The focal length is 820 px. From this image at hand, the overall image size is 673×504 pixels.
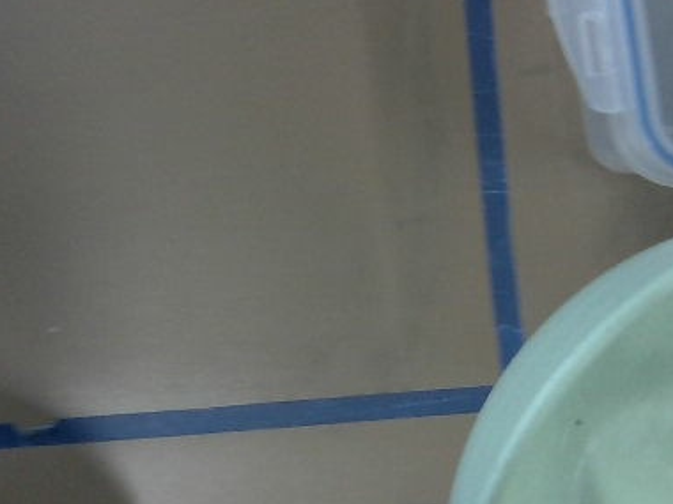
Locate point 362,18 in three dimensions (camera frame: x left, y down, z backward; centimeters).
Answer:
(-1.0, -8.6, -30.4)

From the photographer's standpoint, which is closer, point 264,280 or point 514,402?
point 514,402

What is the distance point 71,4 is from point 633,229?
0.224m

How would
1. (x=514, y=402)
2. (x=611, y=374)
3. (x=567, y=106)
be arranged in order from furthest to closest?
(x=567, y=106) > (x=611, y=374) > (x=514, y=402)

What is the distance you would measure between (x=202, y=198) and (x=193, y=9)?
70 millimetres

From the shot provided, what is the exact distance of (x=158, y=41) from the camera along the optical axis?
0.310m

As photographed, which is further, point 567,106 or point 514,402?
point 567,106

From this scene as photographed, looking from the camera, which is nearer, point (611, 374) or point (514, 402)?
point (514, 402)

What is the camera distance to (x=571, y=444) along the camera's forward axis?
173mm

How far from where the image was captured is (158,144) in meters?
0.312

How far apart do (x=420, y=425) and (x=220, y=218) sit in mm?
108

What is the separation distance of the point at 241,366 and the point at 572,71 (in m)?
0.165

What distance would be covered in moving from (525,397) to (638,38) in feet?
0.416

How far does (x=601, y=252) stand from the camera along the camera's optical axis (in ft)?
0.987

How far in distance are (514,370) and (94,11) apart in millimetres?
227

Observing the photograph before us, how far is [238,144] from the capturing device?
0.310 metres

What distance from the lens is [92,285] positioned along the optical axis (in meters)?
0.316

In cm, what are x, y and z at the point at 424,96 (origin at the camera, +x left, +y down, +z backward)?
(-3.2, -5.8, -30.4)

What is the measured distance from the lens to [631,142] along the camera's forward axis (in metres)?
0.231

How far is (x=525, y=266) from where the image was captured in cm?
30.3

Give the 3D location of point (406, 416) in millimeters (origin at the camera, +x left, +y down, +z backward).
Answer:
(-26, 62, -309)

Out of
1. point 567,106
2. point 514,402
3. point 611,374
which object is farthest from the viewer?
point 567,106

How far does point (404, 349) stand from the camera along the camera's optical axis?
0.308 m
